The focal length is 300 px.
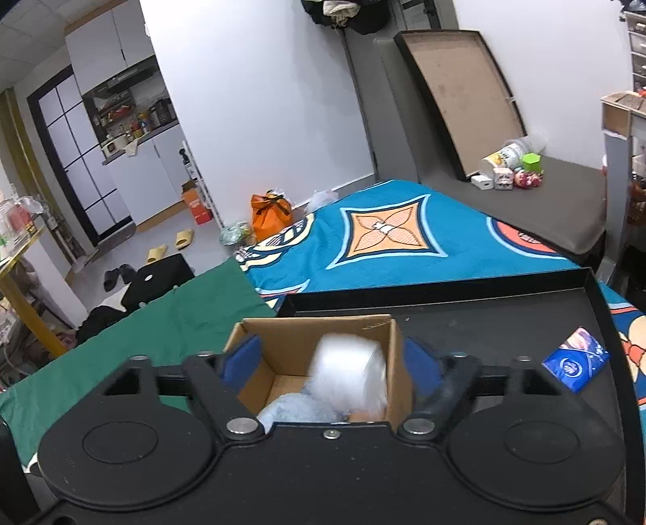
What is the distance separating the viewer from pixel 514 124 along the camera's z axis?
0.71 metres

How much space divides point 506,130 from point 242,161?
114.7 centimetres

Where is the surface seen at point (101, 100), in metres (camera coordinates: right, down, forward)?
(-2.134, -1.530, 1.861)

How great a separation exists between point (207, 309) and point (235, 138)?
107.7cm

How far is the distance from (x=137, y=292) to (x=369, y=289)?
1.08 metres

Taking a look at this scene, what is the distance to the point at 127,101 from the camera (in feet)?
6.58

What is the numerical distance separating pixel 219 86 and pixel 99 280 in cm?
173.9

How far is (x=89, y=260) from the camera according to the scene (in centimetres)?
227.5

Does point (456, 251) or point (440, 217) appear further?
point (440, 217)

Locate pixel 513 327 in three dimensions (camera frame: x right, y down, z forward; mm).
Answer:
(202, 69, 287)

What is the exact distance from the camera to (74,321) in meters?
1.26

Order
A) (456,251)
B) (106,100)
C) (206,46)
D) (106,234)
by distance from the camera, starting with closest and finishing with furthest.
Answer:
(456,251) < (206,46) < (106,100) < (106,234)

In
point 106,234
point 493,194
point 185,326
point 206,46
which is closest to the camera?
point 185,326

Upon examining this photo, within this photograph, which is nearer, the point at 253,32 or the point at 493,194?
the point at 493,194

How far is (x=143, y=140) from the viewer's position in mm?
1970

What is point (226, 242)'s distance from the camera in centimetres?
134.8

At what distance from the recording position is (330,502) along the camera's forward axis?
0.04 meters

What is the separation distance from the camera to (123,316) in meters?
1.06

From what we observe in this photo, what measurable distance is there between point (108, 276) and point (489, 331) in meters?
2.15

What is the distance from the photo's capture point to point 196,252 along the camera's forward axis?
1663 mm

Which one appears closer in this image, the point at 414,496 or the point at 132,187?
the point at 414,496

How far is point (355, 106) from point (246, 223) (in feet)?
2.79

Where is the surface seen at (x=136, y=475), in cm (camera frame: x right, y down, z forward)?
(-3.5, 3.7, 3.5)
